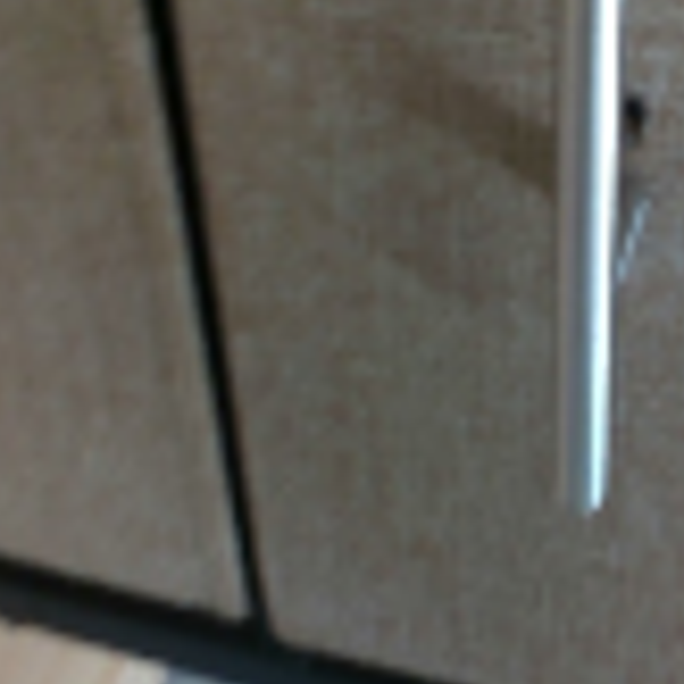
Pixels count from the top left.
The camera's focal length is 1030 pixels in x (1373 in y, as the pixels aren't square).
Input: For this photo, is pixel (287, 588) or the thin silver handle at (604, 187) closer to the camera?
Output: The thin silver handle at (604, 187).
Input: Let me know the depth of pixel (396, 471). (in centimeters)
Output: Approximately 27.1 centimeters.
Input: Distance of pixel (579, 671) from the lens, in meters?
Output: Estimated at 0.275 meters.
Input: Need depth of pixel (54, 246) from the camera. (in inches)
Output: I'd estimate 11.2 inches.
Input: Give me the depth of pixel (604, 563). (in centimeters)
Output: The depth is 25.7 centimeters.
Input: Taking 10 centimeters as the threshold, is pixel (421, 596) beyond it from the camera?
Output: yes
